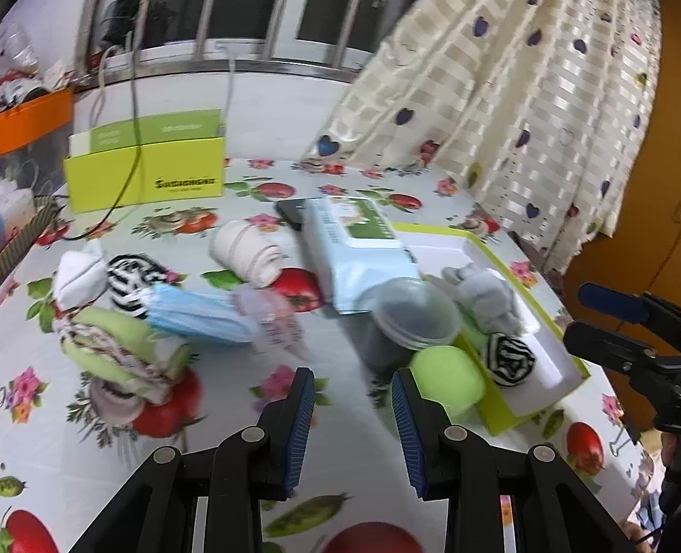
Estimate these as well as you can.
What's the range from the camera to the beige roll near 250,257?
[1] 5.6 inches [2] 10.4 inches
=> [2] 10.4 inches
How far does the blue face mask near 196,315 lie from the point of view of this shot?
[1] 3.3 inches [2] 5.0 inches [3] 7.4 inches
=> [3] 7.4 inches
What's the depth of the green patterned roll near 119,354 in this frame?
[1] 11.1 inches [2] 6.1 inches
=> [2] 6.1 inches
Measure how much further back the yellow-green carton near 148,179 is relative to the lime-green ball near 444,378.
[1] 28.5 inches [2] 14.8 inches [3] 7.7 inches [4] 4.0 inches
=> [3] 7.7 inches
